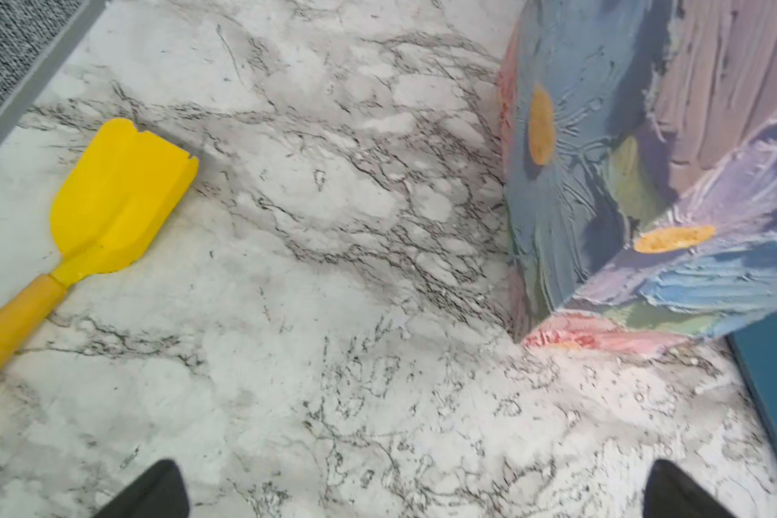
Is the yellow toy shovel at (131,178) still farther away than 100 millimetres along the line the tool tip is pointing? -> yes
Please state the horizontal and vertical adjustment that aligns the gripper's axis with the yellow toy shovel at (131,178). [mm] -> 171 millimetres to the left / 23 millimetres down
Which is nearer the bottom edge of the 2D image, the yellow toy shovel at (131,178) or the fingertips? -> the fingertips
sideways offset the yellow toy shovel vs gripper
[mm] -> 171 millimetres to the left
